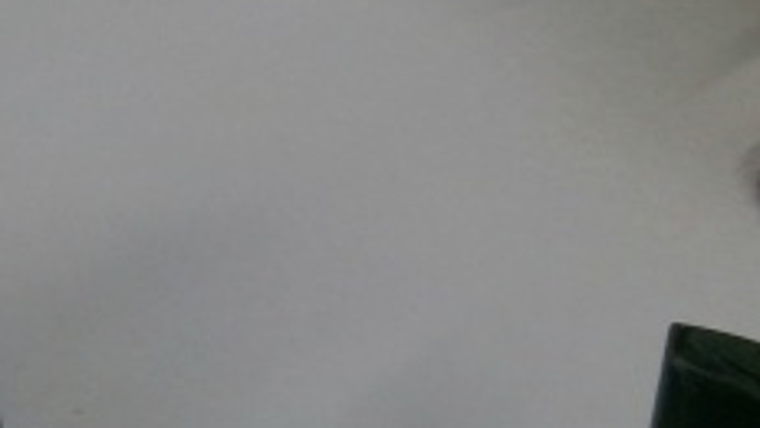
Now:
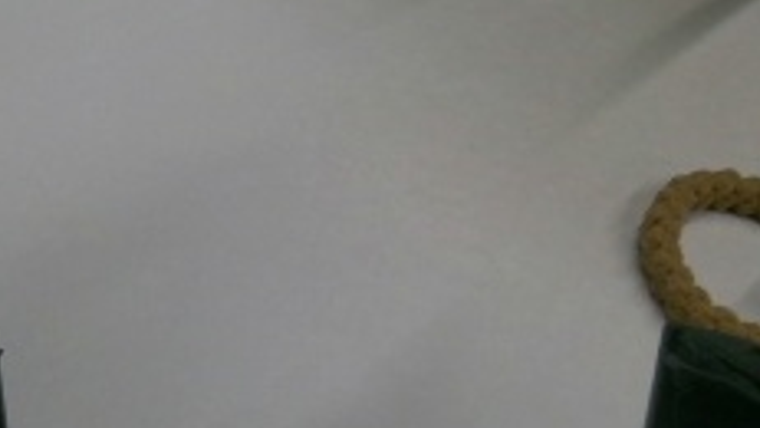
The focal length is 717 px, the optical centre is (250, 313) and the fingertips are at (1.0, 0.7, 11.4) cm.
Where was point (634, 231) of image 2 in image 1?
[758, 171]
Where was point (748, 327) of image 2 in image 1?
out of view
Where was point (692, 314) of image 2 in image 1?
out of view
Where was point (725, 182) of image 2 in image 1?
out of view
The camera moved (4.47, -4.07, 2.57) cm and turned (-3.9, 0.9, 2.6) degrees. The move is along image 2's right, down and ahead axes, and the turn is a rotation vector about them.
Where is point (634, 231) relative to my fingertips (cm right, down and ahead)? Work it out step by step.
Match in image 1: (758, 171)
Lens distortion: small
Corrected for the turn = (758, 171) rotated by (3.9, -0.9, -2.6) degrees = (742, 98)
Parallax in y = 98 − 231 = -133 px
Pixels from centre = 98 − 313 = -215 px
Depth = (focal length × move down − pixels from centre × move ahead) / parallax = (717 × (-4.07) − (-215) × 2.57) / (-133) = (-2918.19 − (-552.55)) / (-133) = -2365.64 / (-133) = 17.8 cm
Right of the camera = (x − centre x) × depth / focal length = (634 − 250) × 17.8 / 717 = 9.5 cm
Down from the camera = (y − centre y) × depth / focal length = (231 − 313) × 17.8 / 717 = -2.0 cm
Offset = (right, down, depth) − fingertips = (9.5, -2.0, 17.8) − (1.0, 0.7, 11.4) = (8.5, -2.7, 6.4) cm
If I closed now, would that point be between the fingertips? no
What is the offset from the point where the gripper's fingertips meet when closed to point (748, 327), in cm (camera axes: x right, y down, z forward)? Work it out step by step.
Match in image 1: out of view, so can't triangulate
Depth by eye ≈ 15.3 cm
Right of the camera = (x − centre x) × depth / focal length = (748 − 250) × 15.3 / 717 = 10.6 cm
Down from the camera = (y − centre y) × depth / focal length = (327 − 313) × 15.3 / 717 = 0.3 cm
Offset = (right, down, depth) − fingertips = (10.6, 0.3, 15.3) − (1.0, 0.7, 11.4) = (9.6, -0.4, 3.9) cm
If I closed now, would that point be between the fingertips? no
